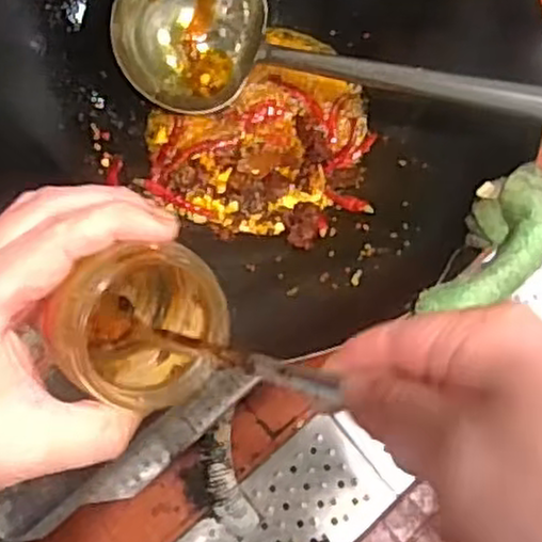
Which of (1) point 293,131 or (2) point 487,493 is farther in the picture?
(1) point 293,131

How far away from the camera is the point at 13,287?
291 mm

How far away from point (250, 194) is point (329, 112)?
0.317 feet

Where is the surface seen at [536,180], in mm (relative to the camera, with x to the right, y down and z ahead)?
(168, -57, 464)

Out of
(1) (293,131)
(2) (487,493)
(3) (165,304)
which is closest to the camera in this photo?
(2) (487,493)

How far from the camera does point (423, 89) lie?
0.524m

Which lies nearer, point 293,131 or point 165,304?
point 165,304

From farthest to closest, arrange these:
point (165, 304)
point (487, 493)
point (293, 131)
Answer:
point (293, 131), point (165, 304), point (487, 493)

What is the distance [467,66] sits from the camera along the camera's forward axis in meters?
0.571

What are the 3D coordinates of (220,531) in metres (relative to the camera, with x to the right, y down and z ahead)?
(-0.080, 0.436, 1.400)

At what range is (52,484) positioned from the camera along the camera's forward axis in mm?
625

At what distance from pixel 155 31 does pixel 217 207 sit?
0.151 m

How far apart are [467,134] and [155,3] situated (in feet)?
0.888

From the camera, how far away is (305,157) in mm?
610

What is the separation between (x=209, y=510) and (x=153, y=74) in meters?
0.973

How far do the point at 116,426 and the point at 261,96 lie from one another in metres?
0.379

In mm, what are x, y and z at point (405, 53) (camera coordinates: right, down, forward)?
(113, -183, 611)

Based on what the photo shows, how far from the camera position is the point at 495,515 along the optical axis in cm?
20.6

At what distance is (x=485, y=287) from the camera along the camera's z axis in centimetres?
41.7

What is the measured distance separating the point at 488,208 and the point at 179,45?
330mm

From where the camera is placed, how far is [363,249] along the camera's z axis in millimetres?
546

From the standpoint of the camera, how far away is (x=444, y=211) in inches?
20.76
